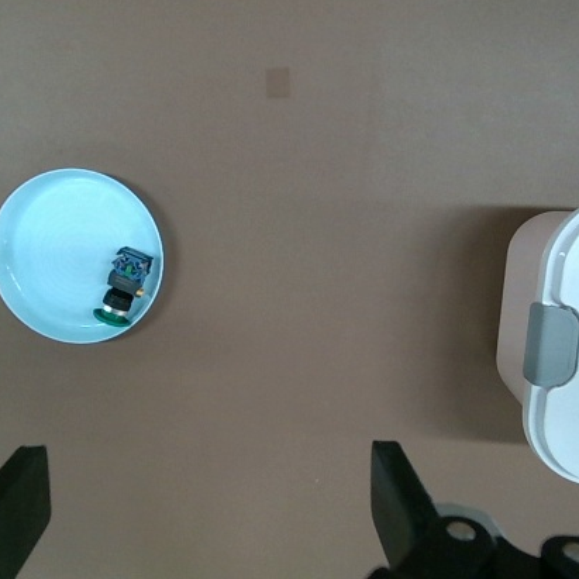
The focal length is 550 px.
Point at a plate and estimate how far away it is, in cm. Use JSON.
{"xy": [54, 257], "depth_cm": 58.8}
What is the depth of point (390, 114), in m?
0.552
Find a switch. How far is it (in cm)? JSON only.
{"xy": [124, 285], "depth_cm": 55.9}
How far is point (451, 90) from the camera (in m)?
0.546
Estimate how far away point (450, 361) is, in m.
0.583
